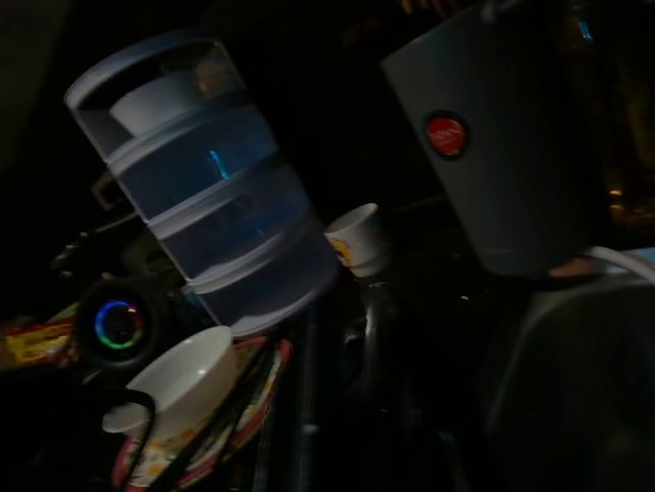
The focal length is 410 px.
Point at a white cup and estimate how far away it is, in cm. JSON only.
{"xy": [358, 240], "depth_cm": 57.6}
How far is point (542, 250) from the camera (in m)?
0.39
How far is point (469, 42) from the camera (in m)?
0.32
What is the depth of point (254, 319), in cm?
60.6
